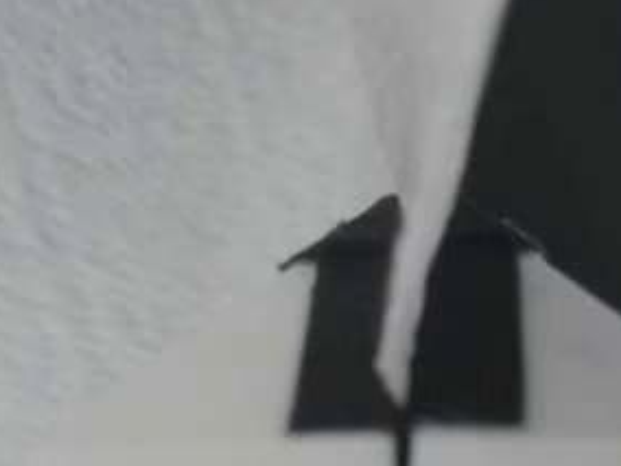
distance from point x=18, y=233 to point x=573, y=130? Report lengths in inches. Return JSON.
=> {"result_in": 3.3}
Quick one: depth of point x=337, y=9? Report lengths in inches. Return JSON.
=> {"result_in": 8.3}
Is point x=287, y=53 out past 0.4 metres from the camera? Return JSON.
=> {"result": false}
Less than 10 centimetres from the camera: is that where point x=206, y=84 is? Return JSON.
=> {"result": false}
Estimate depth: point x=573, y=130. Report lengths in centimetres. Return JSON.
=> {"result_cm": 20.9}
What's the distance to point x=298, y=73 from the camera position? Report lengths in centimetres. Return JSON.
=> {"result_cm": 20.9}
